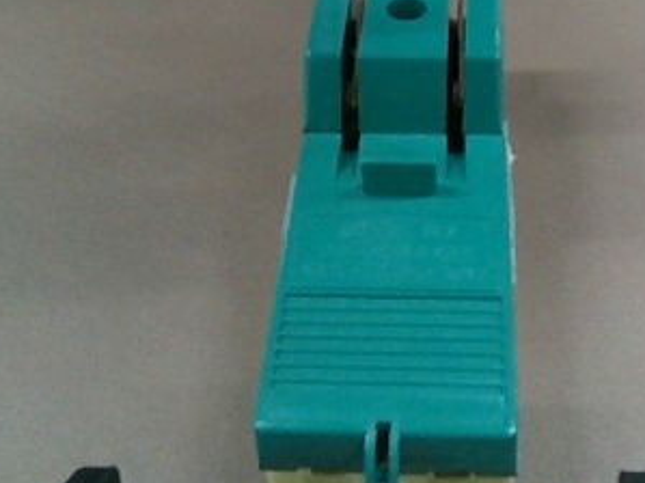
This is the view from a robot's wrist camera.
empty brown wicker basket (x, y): Not in the image
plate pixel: No plate visible
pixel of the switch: (x=395, y=285)
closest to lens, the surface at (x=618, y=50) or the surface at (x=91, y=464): The surface at (x=91, y=464)
